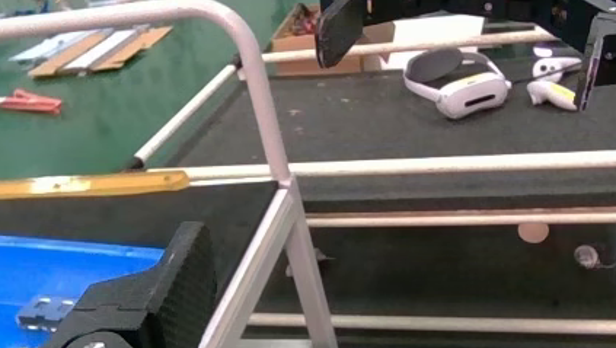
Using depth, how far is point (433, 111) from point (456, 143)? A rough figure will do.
About 0.2 m.

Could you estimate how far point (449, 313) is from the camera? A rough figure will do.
About 1.4 m.

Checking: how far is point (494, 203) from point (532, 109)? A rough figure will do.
About 0.4 m.

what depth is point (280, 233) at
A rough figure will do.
About 0.8 m.

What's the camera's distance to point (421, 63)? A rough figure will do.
About 1.5 m.

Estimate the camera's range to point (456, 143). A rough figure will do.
About 1.3 m.

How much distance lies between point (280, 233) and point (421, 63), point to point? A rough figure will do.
About 0.9 m.

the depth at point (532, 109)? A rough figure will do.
About 1.3 m.

